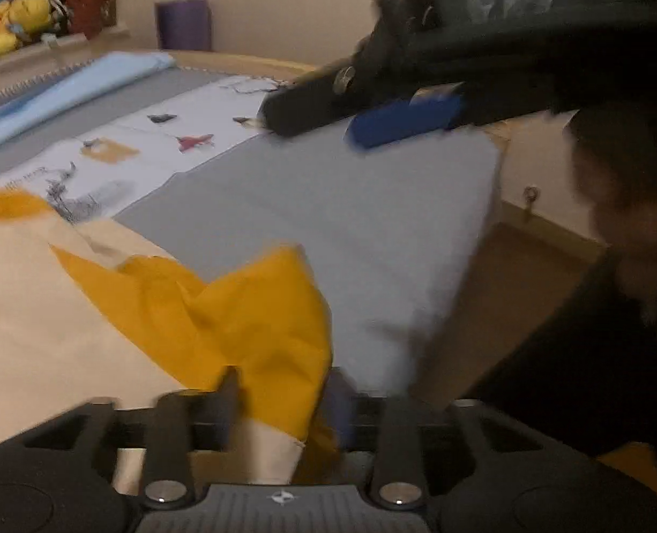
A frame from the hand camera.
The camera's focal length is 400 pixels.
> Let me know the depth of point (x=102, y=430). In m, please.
About 0.072 metres from the camera.
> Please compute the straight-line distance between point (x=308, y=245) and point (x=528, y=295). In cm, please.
124.3 centimetres or so.
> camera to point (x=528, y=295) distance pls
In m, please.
The depth is 1.353 metres.
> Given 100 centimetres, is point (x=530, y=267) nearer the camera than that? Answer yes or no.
no
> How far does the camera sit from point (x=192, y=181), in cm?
Approximately 47.0 centimetres.
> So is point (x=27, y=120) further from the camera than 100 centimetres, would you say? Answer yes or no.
no
